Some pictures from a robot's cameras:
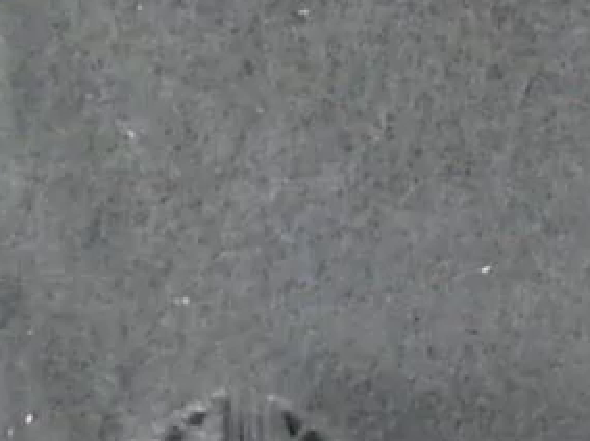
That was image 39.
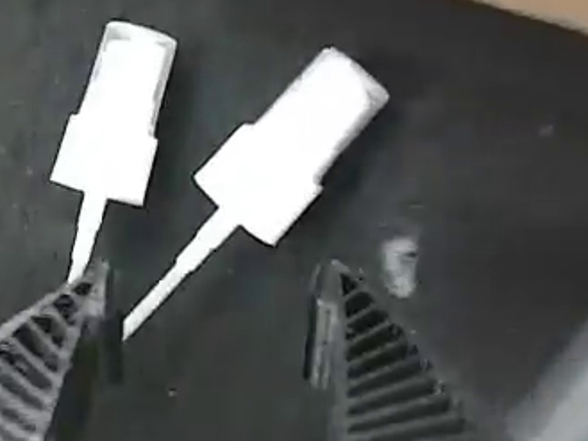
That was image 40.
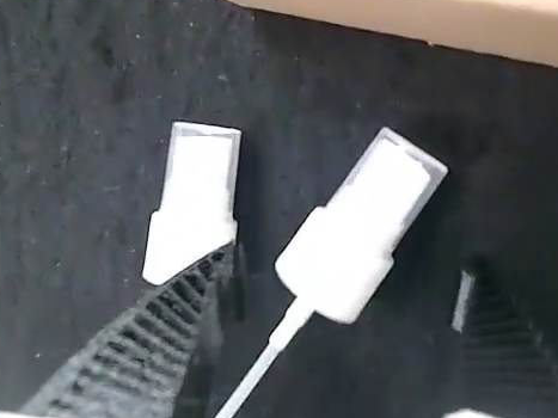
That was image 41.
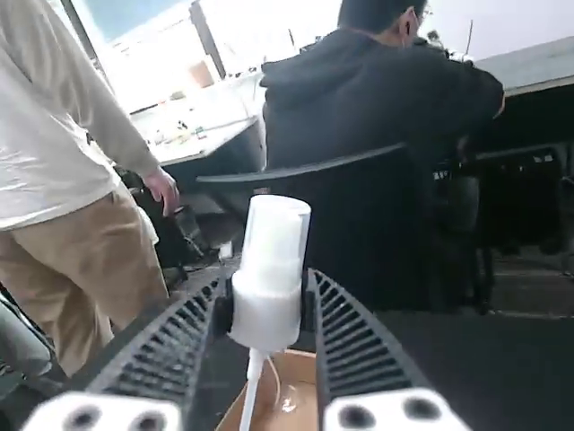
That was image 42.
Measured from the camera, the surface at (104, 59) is 2.732 metres away.
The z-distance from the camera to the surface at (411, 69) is 0.678 metres.
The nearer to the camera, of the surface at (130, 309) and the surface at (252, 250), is the surface at (252, 250).
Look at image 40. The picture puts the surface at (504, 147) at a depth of 0.181 metres.
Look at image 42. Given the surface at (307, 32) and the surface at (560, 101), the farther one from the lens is the surface at (307, 32).
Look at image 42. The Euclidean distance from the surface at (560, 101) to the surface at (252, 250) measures 1.408 metres.
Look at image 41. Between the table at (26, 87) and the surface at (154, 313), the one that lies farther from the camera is the table at (26, 87).
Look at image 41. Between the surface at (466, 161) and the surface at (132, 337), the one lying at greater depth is the surface at (466, 161).
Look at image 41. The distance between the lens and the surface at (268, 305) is 0.153 metres.
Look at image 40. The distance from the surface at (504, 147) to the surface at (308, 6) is 0.056 metres.
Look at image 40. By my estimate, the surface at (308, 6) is 0.194 metres from the camera.
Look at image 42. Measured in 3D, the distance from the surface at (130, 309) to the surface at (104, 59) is 2.289 metres.
